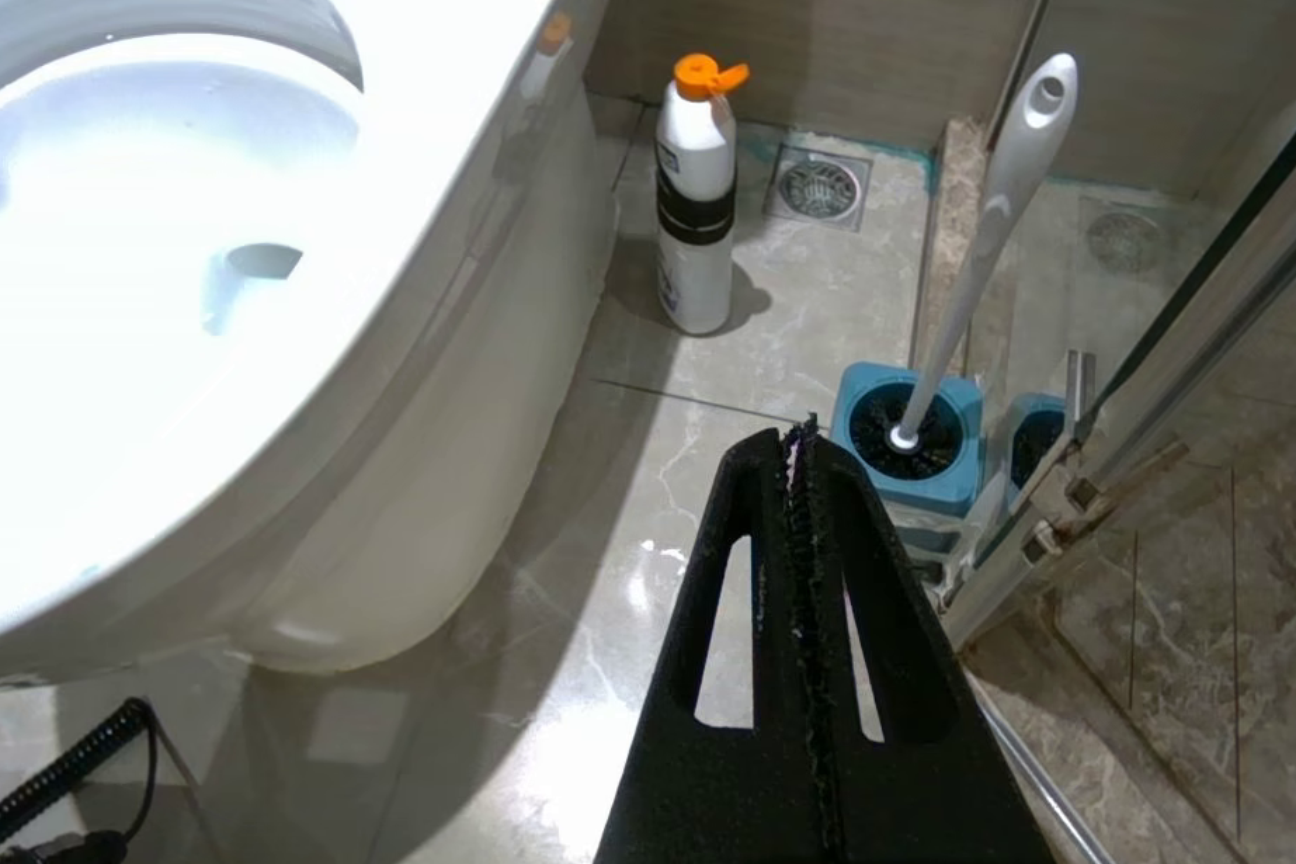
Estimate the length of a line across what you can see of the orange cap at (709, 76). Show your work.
Actual size ~ 5.0 cm
Edges: (674, 76), (747, 76)
Size in the image = 747 - 674 = 73 px
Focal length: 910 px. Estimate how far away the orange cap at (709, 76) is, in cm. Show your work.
Depth = focal length * actual size / size in the image = 910 * 5.0 / 73 = 62.3 cm
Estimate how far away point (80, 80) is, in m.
0.512
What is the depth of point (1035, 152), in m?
0.370
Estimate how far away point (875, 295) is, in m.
0.816
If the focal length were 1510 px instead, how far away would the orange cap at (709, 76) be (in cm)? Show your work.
Depth = focal length * actual size / size in the image = 1510 * 5.0 / 73 = 103.4 cm
